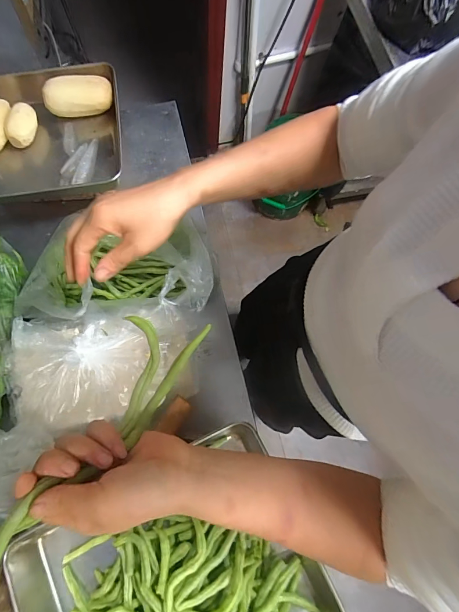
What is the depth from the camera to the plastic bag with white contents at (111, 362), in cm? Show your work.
Opposite edges: (9, 375), (204, 326)
Actual size across the view: about 32.8 cm
Size in pixels = sqrt((204 - 9)^2 + (375 - 326)^2) = 201 px
Focal length: about 340 px
Distance = focal length * actual size / size in pixels = 340 * 32.8 / 201 = 55.5 cm
